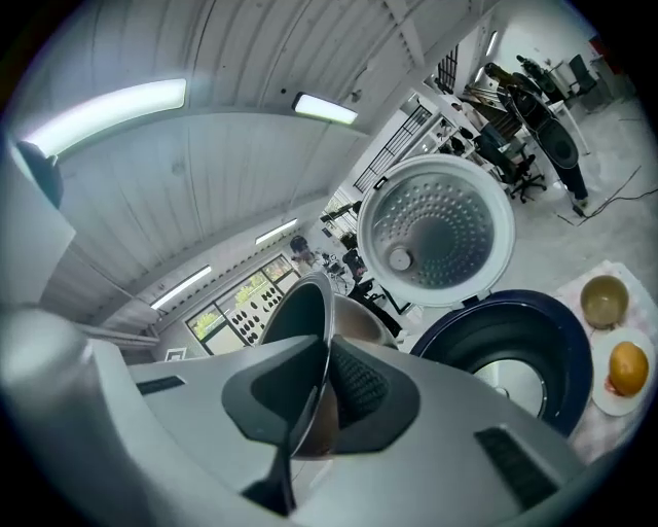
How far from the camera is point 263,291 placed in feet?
14.580

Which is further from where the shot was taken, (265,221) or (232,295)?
(232,295)

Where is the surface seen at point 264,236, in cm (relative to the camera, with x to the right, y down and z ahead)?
(-132.5, -51.0, 308.6)

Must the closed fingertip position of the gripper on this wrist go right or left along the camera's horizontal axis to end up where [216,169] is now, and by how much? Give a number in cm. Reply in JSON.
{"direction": "left", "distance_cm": 130.1}

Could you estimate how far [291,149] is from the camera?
2070 mm

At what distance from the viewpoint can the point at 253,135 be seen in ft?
4.618

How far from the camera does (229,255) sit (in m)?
3.307

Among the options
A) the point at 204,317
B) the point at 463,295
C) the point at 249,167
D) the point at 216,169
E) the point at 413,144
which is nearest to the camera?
the point at 463,295

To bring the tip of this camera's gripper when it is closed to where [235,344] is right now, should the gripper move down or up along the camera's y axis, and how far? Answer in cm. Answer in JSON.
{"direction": "down", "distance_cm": 217.6}

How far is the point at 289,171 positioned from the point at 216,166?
137.4 centimetres

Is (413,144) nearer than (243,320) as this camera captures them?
Yes

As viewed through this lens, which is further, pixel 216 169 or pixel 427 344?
pixel 216 169

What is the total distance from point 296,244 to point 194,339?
13.359ft

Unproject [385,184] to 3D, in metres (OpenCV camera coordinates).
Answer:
(0.095, -0.126, 0.235)

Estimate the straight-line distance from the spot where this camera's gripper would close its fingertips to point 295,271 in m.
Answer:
5.164

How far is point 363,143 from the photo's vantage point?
3.004 metres

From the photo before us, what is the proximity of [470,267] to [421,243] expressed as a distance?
100 mm

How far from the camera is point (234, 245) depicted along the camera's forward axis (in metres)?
2.904

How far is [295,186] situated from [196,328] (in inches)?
170.40

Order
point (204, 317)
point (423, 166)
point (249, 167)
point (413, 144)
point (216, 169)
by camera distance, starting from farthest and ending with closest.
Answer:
point (204, 317) > point (413, 144) > point (249, 167) > point (216, 169) > point (423, 166)

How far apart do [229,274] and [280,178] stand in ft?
9.788

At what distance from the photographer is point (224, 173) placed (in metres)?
1.575

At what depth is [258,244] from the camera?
4095 millimetres

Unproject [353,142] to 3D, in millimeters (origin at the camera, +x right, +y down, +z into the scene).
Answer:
(562, -2652, 2969)

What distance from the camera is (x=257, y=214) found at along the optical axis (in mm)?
2927

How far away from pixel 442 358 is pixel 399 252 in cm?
21.3

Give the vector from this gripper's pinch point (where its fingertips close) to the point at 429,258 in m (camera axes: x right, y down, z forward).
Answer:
(0.192, -0.056, 0.149)
